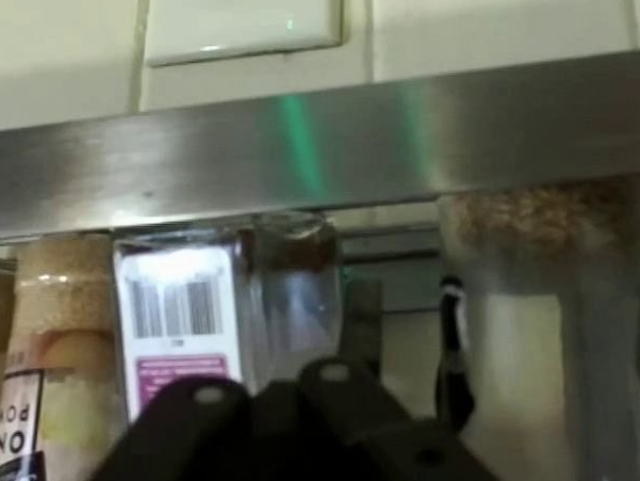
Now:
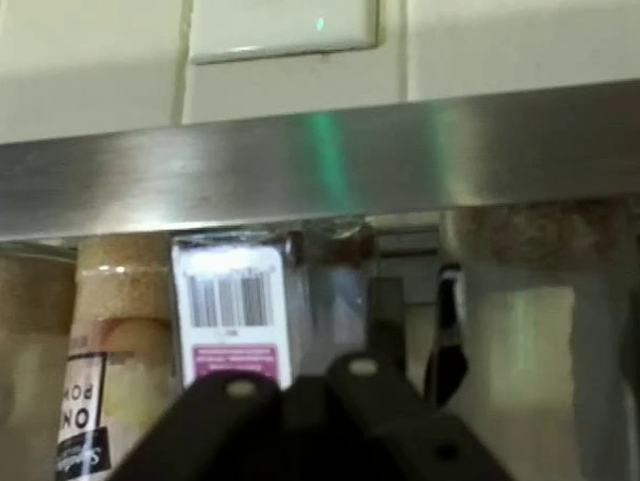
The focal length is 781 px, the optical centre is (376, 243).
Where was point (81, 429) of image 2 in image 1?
[16, 454]
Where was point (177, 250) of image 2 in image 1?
[119, 254]
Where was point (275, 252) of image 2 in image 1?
[223, 253]
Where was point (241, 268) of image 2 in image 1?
[187, 272]
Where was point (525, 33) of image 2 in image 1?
[496, 27]
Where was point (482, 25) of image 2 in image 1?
[451, 19]
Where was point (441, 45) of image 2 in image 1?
[409, 41]
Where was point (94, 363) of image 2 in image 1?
[31, 381]
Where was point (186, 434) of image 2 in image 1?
on the gripper
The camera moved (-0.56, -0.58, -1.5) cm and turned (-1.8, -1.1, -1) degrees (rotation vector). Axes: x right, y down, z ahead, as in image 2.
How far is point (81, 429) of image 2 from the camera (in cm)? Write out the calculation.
Same point in image 1: (16, 454)
Lens distortion: small
Corrected for the turn = (16, 454) rotated by (1.8, 1.1, 1) degrees = (33, 420)
Parallax in x = 33 − 81 = -48 px
Pixels from centre = 33 − 376 = -343 px
Depth = (focal length × move right − pixels from centre × move ahead) ÷ parallax = (781 × (-0.56) − (-343) × (-1.5)) ÷ (-48) = (-437.36 − 514.5) ÷ (-48) = -951.86 ÷ (-48) = 19.8 cm
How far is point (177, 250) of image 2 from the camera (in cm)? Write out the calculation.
Same point in image 1: (119, 254)
Lens distortion: small
Corrected for the turn = (119, 254) rotated by (1.8, 1.1, 1) degrees = (136, 225)
Parallax in x = 136 − 177 = -41 px
Pixels from centre = 136 − 376 = -240 px
Depth = (focal length × move right − pixels from centre × move ahead) ÷ parallax = (781 × (-0.56) − (-240) × (-1.5)) ÷ (-41) = (-437.36 − 360) ÷ (-41) = -797.36 ÷ (-41) = 19.4 cm
